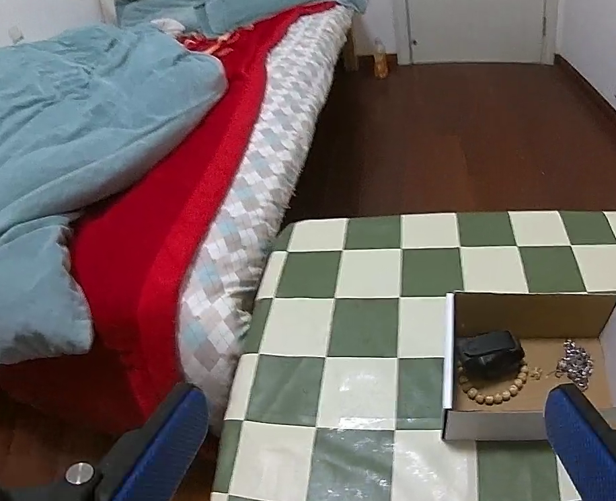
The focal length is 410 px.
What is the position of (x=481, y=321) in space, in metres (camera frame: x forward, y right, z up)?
(0.370, 0.166, -0.068)

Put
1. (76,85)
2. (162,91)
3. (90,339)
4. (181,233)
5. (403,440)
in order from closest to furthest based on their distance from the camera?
(403,440), (90,339), (181,233), (162,91), (76,85)

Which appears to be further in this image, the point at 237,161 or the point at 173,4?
the point at 173,4

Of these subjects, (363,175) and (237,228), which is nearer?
(237,228)

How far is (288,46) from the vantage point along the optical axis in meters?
1.176

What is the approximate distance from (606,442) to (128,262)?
0.548m

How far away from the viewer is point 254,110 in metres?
0.828

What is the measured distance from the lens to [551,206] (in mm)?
1119

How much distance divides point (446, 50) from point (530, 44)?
0.502 m

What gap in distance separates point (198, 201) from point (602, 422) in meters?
0.591

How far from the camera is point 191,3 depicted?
183.1 cm

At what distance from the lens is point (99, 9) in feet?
6.737

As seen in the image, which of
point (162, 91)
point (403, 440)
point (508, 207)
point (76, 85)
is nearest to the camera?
point (403, 440)

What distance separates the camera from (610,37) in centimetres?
123.3

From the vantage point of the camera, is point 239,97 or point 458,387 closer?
point 458,387

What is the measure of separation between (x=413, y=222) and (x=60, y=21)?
251.8cm

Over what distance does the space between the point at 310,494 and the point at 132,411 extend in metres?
0.357

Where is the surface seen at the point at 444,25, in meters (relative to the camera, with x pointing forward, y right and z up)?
(1.930, 0.697, 1.248)

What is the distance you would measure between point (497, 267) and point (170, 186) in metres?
0.502

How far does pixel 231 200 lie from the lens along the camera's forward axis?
0.631 m

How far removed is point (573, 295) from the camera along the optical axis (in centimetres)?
32.0

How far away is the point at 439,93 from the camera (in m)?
1.798

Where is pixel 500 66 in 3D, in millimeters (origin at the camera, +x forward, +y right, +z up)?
(1988, 1051, 1066)
